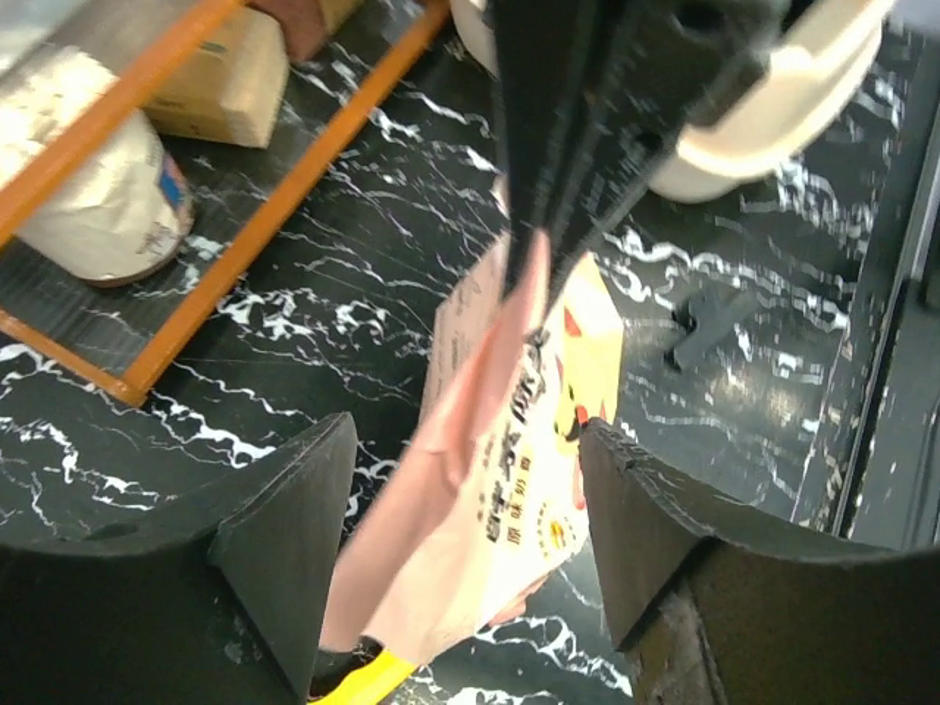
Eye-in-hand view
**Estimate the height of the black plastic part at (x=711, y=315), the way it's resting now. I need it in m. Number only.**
0.016

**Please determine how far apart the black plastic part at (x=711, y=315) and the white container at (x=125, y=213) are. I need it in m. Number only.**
0.449

